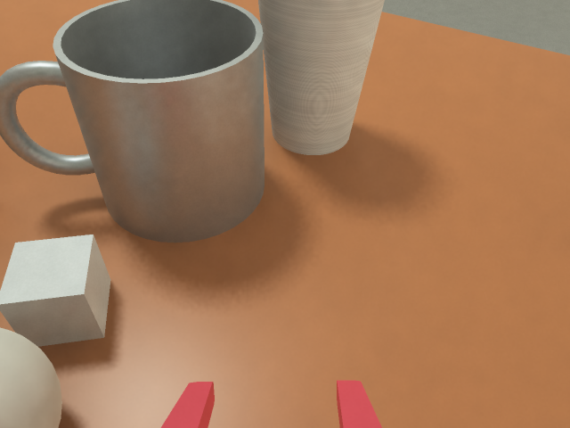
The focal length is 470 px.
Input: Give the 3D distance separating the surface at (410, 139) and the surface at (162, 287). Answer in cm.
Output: about 17.7 cm
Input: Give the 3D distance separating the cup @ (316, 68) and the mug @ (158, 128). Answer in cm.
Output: about 9.3 cm
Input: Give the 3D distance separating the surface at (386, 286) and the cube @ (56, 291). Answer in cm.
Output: about 13.6 cm
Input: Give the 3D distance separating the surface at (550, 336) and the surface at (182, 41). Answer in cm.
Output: about 22.2 cm
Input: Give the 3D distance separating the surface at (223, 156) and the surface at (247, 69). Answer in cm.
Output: about 3.8 cm
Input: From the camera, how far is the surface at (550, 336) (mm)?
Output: about 197 mm
